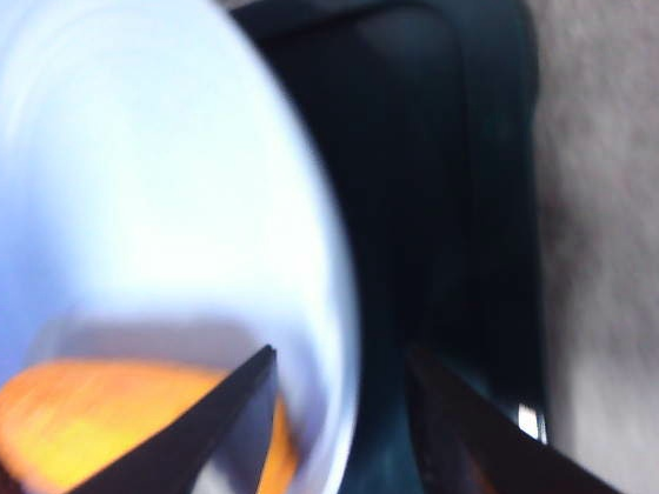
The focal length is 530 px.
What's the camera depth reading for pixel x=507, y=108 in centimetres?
I'd estimate 11.5 centimetres.
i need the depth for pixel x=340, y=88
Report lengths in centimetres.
About 13.9 centimetres from the camera.
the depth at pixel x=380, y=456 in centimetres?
About 15.6 centimetres.
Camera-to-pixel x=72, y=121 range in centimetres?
Estimated at 19.3 centimetres.
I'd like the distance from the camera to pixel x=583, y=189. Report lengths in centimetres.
11.4 centimetres from the camera.
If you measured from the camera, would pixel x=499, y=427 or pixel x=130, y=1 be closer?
Pixel x=499, y=427 is closer.
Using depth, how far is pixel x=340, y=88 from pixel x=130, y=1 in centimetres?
Estimated: 6.6 centimetres.
